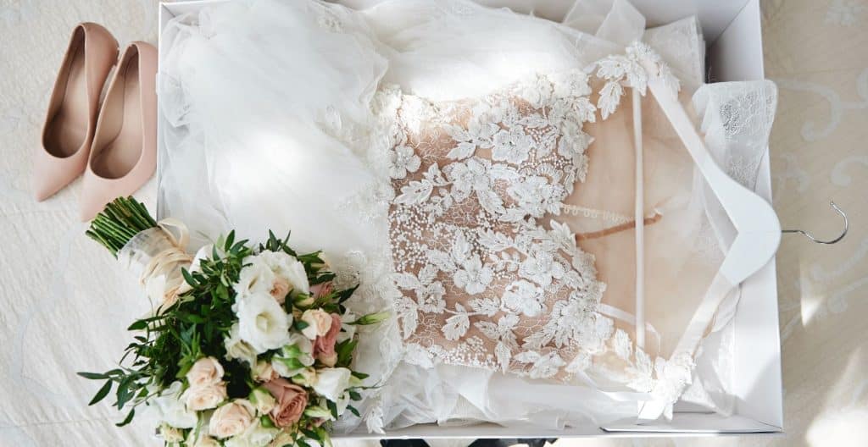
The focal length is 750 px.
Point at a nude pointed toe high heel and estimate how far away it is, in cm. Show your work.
Position in the image: (73, 108)
Opposite edges: (45, 198), (99, 25)
Size in pixels = sqrt((99 - 45)^2 + (198 - 25)^2) = 181 px
Physical size ≈ 25.1 cm
Depth = focal length * physical size / size in pixels = 750 * 25.1 / 181 = 104.0 cm
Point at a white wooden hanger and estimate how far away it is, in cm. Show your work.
Position in the image: (737, 212)
Opposite edges: (654, 66), (670, 404)
Size in pixels = sqrt((670 - 654)^2 + (404 - 66)^2) = 338 px
Physical size ≈ 38.4 cm
Depth = focal length * physical size / size in pixels = 750 * 38.4 / 338 = 85.2 cm
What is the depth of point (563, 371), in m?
0.853
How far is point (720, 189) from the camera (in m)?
0.845
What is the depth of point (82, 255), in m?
1.048
